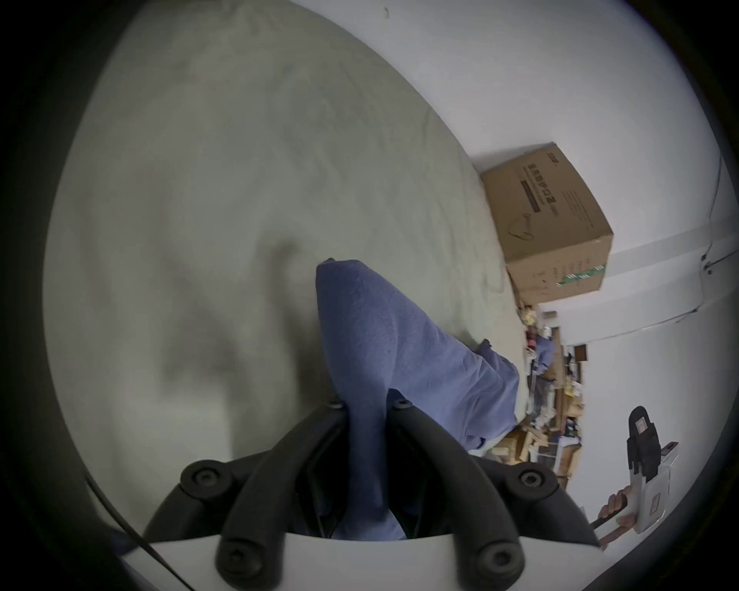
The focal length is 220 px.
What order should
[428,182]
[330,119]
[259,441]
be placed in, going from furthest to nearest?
[428,182], [330,119], [259,441]

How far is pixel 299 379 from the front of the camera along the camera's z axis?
12.4 cm

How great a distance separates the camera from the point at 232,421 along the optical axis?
0.089 meters

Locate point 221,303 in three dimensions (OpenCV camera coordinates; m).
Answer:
(-0.079, 0.004, 0.098)

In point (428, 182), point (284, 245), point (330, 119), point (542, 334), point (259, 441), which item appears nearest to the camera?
point (259, 441)

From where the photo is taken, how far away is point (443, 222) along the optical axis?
33.2 centimetres

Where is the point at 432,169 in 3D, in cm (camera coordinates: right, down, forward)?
(12.2, -24.7, 36.7)

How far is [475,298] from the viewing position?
0.369m

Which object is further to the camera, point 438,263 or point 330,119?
point 438,263

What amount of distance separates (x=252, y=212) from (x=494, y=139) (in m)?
1.174

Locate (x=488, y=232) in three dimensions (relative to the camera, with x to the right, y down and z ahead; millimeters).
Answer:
(386, -208, 627)

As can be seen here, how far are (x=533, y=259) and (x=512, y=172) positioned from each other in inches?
19.81

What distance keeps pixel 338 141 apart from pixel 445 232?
21.4cm

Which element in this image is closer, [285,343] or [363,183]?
[285,343]

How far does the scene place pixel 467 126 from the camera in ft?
2.437

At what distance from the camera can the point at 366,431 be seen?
3.12 inches

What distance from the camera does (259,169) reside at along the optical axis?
12.3 cm

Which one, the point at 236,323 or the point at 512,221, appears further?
the point at 512,221

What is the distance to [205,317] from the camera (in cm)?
9.1

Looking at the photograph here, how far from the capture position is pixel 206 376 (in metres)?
0.086

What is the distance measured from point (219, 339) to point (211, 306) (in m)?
0.018

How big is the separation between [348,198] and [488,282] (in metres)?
0.422

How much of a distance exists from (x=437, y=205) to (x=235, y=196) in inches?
12.16
